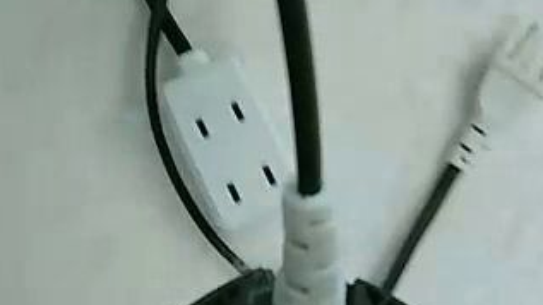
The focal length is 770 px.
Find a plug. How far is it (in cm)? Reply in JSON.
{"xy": [526, 59], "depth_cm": 26.4}
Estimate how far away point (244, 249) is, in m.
0.254
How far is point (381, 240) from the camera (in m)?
0.258
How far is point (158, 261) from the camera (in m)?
0.252
